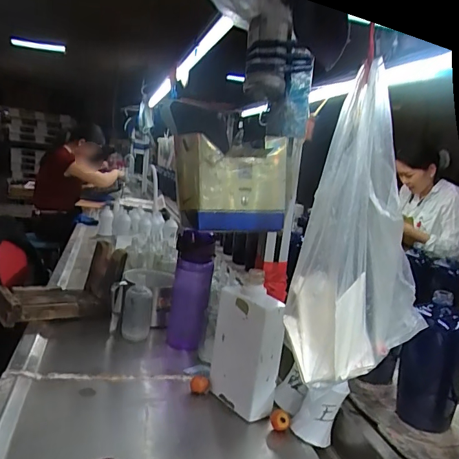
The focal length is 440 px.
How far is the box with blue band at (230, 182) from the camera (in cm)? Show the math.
Edges: (175, 181), (286, 181)
Physical span ≈ 16.4 cm
Apparent span = 286 − 175 = 111 px
Depth = focal length × physical span ÷ apparent span = 440 × 16.4 ÷ 111 = 65.0 cm
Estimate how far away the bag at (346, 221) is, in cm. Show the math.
Edges: (358, 71), (401, 345)
Physical span ≈ 31.0 cm
Apparent span = √((401 − 358)² + (345 − 71)²) = 277 px
Depth = focal length × physical span ÷ apparent span = 440 × 31.0 ÷ 277 = 49.2 cm
